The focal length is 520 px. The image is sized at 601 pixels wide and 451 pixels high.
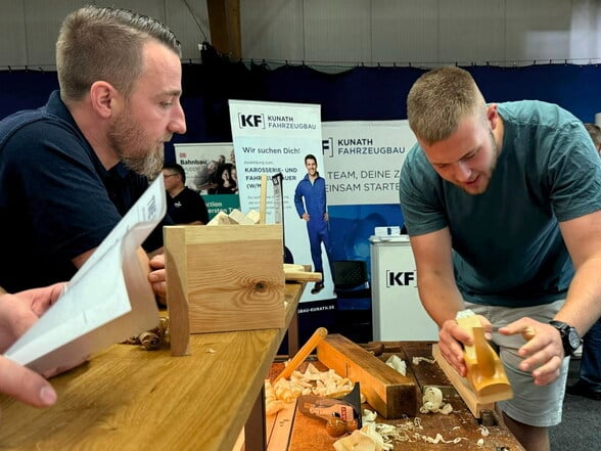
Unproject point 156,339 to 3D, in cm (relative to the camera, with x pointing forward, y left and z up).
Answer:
(86, 23, -18)

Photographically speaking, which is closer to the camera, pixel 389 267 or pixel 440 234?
pixel 440 234

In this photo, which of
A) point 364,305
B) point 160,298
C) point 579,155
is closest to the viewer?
point 160,298

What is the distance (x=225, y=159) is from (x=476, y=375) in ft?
14.7

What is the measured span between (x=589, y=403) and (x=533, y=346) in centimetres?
286

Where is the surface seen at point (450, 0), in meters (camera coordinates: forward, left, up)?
(6.42, -1.87, 2.81)

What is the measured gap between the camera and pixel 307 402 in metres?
1.76

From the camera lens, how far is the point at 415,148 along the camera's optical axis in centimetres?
197

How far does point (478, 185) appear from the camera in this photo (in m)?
1.68

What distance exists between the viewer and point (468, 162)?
5.12 ft

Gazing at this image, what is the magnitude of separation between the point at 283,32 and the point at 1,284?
19.5 feet

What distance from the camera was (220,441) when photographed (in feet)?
1.54

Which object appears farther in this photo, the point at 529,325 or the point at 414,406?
the point at 414,406

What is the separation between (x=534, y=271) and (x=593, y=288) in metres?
0.46

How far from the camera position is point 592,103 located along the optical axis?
5.87m

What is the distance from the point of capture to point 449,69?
162 cm

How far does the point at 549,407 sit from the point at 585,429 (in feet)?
4.73

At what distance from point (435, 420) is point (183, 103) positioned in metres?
4.69

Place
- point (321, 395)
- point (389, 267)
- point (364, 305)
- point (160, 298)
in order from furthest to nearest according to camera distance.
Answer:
point (364, 305) > point (389, 267) > point (321, 395) > point (160, 298)

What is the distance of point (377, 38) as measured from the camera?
6.46 metres

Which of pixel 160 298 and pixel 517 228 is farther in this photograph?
pixel 517 228

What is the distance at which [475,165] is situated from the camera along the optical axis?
1583 millimetres

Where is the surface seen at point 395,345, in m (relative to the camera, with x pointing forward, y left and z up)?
(2.49, -0.46, -0.58)
